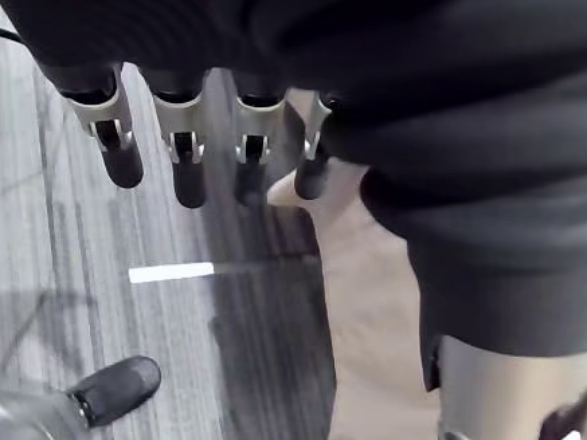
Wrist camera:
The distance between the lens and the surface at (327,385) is 62.8 centimetres.
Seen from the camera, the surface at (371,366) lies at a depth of 42.9 centimetres.
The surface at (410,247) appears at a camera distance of 6.9 centimetres.
